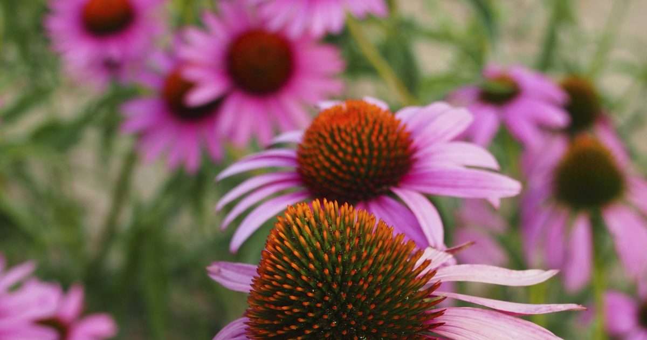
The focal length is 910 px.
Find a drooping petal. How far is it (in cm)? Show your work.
Location: (512, 305)
Endpoints: (433, 294), (585, 308)
Apparent size = √((585 - 433)² + (308 - 294)²) = 153 px
Actual size ≈ 3.8 cm
Distance from the camera = focal length · actual size / apparent size = 910 · 3.8 / 153 = 22.6 cm
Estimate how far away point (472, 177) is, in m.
0.26
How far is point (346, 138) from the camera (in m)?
0.29
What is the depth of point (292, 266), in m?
0.24
